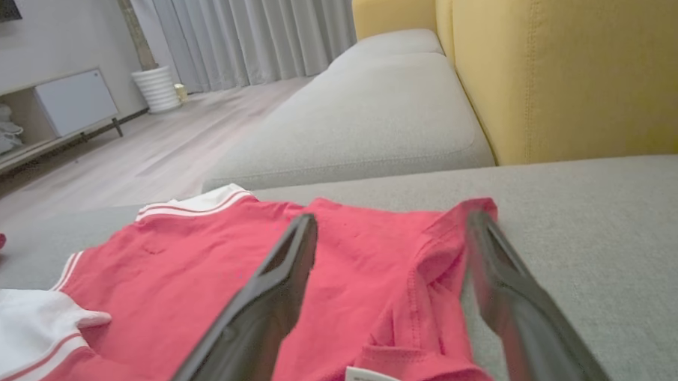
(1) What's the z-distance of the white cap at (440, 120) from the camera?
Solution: I can't answer that: there isn't a white cap in the photo.
(2) At which pixel can you see the garment, and how far away, in metres?
Solution: (196, 290), 0.33 m
(3) is there a yellow backrest here
Solution: Yep.
